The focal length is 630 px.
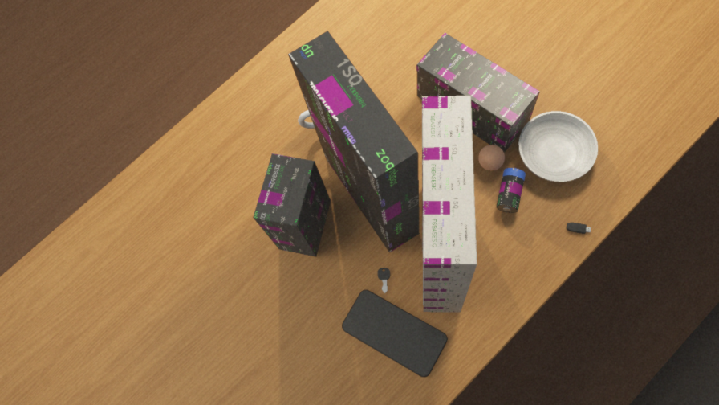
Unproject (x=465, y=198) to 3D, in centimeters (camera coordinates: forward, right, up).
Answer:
(66.8, 11.3, 0.4)

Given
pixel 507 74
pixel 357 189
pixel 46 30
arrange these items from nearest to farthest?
pixel 357 189, pixel 507 74, pixel 46 30

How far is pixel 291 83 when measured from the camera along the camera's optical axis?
1.074 meters

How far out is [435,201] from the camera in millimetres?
670

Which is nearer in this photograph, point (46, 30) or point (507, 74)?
point (507, 74)

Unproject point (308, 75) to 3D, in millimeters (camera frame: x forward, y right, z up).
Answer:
(719, -58, 146)

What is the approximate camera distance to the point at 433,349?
0.898 meters

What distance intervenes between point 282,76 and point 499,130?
1.268 feet

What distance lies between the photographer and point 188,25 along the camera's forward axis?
1.951 meters

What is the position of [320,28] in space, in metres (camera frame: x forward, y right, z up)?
(1.106, -0.069, 0.306)

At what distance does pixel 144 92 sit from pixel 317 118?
4.053ft

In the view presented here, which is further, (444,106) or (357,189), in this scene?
(357,189)

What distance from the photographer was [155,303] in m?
0.968

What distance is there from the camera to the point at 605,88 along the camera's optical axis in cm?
101.6

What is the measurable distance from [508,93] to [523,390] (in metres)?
0.864

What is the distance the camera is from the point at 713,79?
100.4 centimetres

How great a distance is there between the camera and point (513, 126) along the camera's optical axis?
913 millimetres

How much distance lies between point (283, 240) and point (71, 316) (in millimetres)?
362

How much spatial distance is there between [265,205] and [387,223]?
163 mm

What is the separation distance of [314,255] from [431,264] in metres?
0.344

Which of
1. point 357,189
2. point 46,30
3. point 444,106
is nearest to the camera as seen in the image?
point 444,106

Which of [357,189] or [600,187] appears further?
[600,187]

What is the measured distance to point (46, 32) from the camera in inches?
78.49
